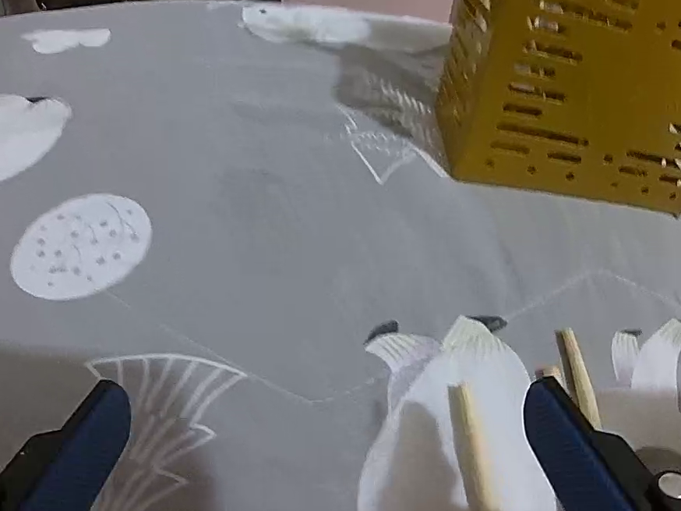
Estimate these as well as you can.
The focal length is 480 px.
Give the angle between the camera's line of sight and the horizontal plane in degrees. About 49°
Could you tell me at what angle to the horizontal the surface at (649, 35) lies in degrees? About 87°
